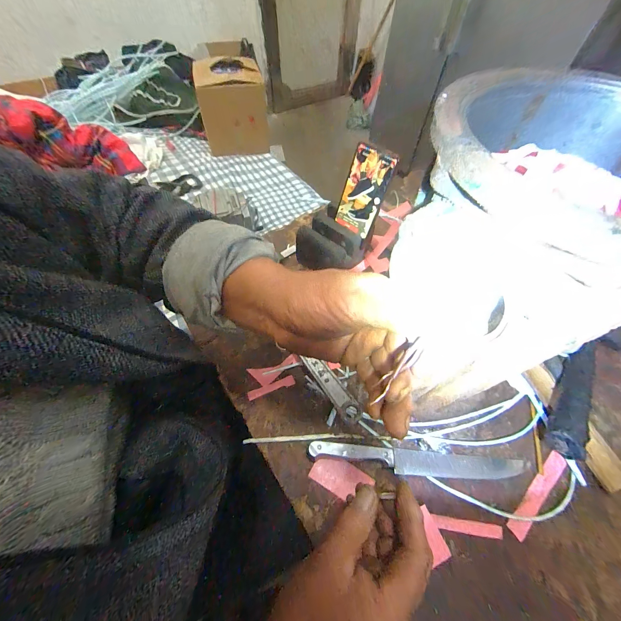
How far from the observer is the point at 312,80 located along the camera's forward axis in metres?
2.131

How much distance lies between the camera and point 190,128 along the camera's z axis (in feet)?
3.839

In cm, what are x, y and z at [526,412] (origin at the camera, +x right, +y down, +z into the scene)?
(31.9, 15.1, 39.9)

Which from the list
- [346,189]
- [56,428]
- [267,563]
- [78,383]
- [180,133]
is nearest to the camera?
[56,428]

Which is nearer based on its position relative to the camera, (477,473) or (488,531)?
(488,531)

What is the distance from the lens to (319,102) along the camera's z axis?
2262 mm

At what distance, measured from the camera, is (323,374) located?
0.391 m

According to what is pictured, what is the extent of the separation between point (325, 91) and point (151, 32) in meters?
1.224

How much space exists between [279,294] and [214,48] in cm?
232.1

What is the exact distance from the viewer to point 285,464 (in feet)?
1.206

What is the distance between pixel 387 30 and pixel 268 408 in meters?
2.608

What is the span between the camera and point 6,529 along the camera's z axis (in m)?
0.152

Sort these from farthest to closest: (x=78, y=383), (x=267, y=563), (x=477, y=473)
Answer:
(x=477, y=473), (x=267, y=563), (x=78, y=383)

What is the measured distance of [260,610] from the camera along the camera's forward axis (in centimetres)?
22.6

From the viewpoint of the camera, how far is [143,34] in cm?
167.1

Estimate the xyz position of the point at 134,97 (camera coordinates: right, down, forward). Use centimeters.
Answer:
(-75.0, -90.7, 114.9)

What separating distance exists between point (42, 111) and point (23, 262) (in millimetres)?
1107

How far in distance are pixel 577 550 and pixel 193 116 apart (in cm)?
161.0

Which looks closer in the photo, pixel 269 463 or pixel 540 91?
pixel 540 91

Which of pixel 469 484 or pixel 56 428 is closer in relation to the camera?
pixel 56 428

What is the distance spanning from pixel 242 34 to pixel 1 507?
103.35 inches

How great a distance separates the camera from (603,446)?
367 millimetres

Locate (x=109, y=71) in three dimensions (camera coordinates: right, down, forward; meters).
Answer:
(-0.877, -1.040, 1.175)
